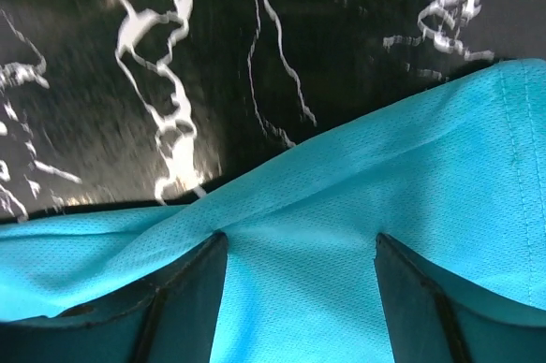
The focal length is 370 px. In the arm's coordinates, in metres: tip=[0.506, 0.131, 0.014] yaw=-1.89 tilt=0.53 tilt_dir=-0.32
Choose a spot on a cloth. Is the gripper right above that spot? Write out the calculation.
Cloth: at (450, 169)
Going straight down, the gripper lands at: (299, 242)
Error right in the picture ≈ 0.058 m
Error up in the picture ≈ 0.030 m
Picture right, in the arm's axes = (cos(yaw), sin(yaw)) = (cos(-1.89), sin(-1.89)) = (-0.314, -0.949)
Picture up, in the arm's axes = (-sin(yaw), cos(yaw)) = (0.949, -0.314)
Move = error right · picture right + error up · picture up = 0.058 · (-0.314, -0.949) + 0.030 · (0.949, -0.314) = (0.010, -0.064) m
New position = tip + move = (0.506, 0.131) + (0.010, -0.064) = (0.516, 0.067) m
Length of the move = √(0.010² + (-0.064)²) = 0.065 m
Lined up (within 0.02 m)? 0.065 ≥ 0.02, so no
